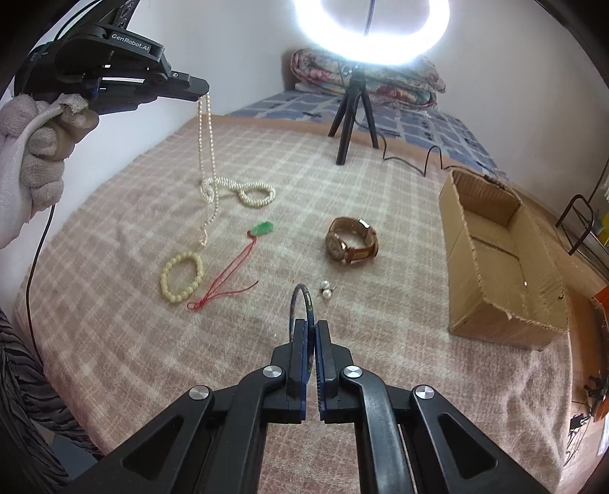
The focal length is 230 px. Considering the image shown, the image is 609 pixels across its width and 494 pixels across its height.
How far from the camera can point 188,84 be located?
0.134 meters

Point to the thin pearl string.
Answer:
[206, 151]

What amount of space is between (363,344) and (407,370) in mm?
48

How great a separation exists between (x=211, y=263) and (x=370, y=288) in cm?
17.3

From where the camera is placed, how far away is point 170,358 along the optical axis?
0.178 metres

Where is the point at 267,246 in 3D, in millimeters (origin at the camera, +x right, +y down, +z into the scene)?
(-44, -20, 262)

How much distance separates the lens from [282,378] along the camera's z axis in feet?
0.241

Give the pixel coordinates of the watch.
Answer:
[352, 239]

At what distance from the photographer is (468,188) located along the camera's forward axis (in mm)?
309

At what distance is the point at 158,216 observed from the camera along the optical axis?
293mm

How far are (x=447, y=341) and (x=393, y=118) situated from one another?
2.824 feet

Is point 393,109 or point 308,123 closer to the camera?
point 308,123

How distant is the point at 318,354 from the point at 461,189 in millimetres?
377

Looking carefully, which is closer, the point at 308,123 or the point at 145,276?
the point at 145,276

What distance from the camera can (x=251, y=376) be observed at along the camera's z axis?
0.072 m

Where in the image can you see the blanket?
[380, 228]

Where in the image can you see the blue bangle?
(301, 300)

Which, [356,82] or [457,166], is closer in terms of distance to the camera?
[356,82]

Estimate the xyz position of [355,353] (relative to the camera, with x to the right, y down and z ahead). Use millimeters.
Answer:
(43, 78, 191)

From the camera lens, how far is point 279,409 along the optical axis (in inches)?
2.50

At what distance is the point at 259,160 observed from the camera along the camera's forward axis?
39.4 cm
